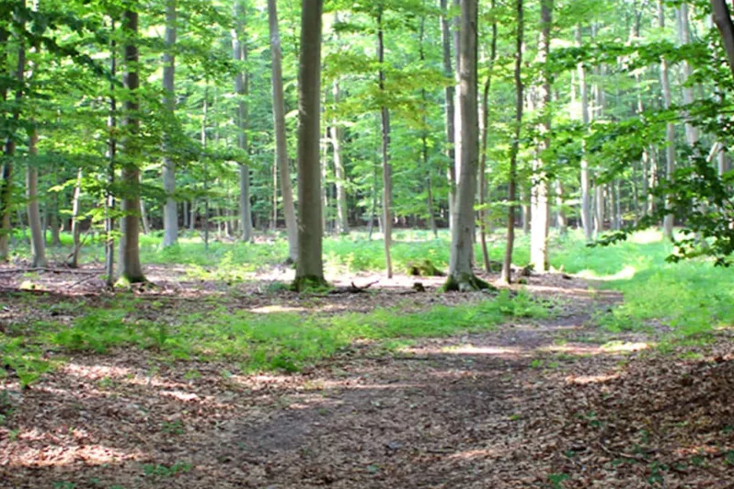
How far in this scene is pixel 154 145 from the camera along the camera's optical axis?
1420 centimetres

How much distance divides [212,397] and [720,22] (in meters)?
5.73

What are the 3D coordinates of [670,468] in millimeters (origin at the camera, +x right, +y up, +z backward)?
(2035, -1505, -5536)

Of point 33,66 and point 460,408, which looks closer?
point 460,408

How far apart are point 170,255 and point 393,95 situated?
10809 millimetres

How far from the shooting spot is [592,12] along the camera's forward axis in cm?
1774

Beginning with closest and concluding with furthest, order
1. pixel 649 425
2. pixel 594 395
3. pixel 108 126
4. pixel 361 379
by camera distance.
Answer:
pixel 649 425 < pixel 594 395 < pixel 361 379 < pixel 108 126

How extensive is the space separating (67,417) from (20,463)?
1071mm

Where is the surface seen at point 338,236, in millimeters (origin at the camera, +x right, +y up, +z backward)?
(-1296, 369, -36634)

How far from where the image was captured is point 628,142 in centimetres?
782

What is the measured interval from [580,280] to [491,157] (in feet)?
12.6

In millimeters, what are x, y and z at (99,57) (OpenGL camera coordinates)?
(-6569, 4600, -19656)

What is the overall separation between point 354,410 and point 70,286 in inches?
384

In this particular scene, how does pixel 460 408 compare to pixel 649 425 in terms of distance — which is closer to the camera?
pixel 649 425

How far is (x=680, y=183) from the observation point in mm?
7182

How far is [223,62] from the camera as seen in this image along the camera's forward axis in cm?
1512

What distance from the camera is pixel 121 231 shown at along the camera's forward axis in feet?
52.1

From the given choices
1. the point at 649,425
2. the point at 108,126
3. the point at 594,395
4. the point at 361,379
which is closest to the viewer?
the point at 649,425

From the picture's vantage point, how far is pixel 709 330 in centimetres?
1082

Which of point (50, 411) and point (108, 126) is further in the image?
point (108, 126)

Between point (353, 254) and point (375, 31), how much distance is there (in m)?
8.38

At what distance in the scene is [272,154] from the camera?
1628 inches

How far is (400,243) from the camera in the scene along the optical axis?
31.9 metres
